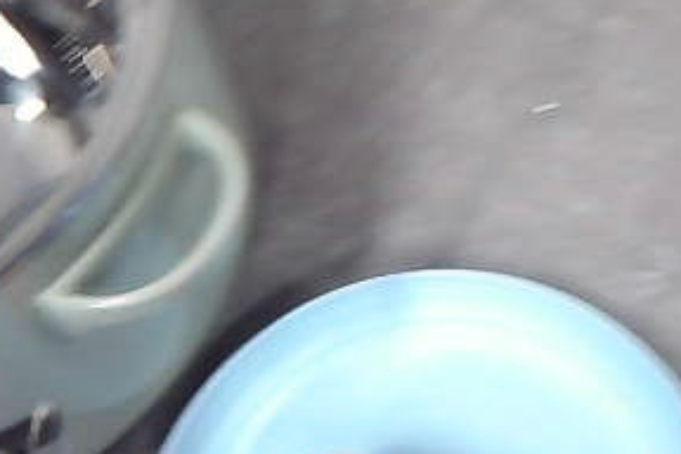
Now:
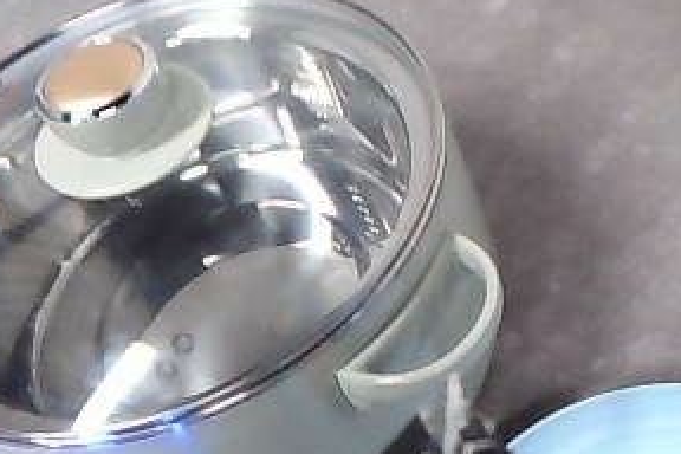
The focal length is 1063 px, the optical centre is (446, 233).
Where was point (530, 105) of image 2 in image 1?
out of view
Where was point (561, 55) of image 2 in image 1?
out of view
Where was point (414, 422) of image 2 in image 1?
on the gripper
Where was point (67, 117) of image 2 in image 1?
out of view
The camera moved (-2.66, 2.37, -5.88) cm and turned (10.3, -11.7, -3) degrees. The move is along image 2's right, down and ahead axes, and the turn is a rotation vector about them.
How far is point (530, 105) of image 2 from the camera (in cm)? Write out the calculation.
Same point in image 1: out of view, so can't triangulate
Estimated depth: about 60.4 cm
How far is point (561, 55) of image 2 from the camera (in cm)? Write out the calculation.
Same point in image 1: out of view, so can't triangulate
Estimated depth: about 62.5 cm
